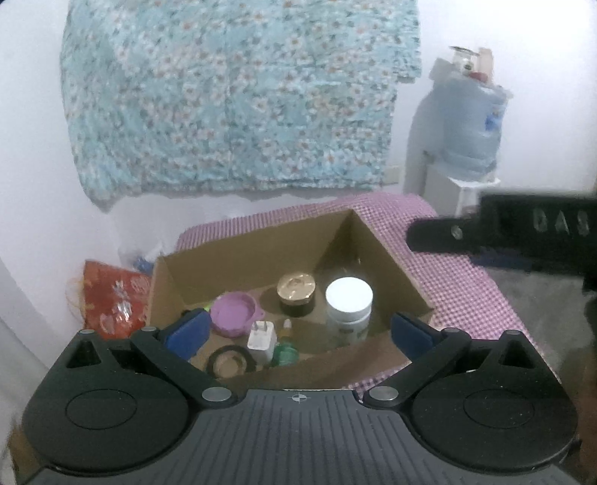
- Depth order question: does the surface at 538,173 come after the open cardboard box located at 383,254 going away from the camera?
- yes
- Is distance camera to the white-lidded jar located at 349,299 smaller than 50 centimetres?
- yes
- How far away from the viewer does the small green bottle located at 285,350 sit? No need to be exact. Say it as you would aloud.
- thirty-three centimetres
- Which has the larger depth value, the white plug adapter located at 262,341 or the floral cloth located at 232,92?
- the floral cloth
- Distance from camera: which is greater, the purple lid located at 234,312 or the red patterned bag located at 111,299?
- the red patterned bag
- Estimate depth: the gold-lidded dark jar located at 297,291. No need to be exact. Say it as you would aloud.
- thirty-nine centimetres
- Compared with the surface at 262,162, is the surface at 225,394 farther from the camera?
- no
